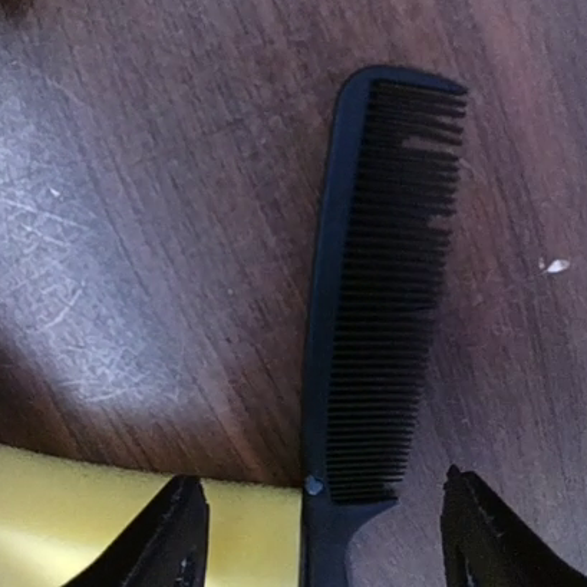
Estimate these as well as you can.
A point further along the ray from the yellow sponge block near <38, 515> past the black comb near <393, 164> lies on which side of the black comb near <393, 164>, right or left? Answer: right
If this image were projected onto a thin screen and watched from behind the screen, would the yellow sponge block near <38, 515> appear to the left or right of the black comb near <393, 164>? Answer: right
Using top-left origin pixel coordinates, which of the black comb near <393, 164> or the yellow sponge block near <38, 515> has the minimum vertical coordinate? Answer: the black comb
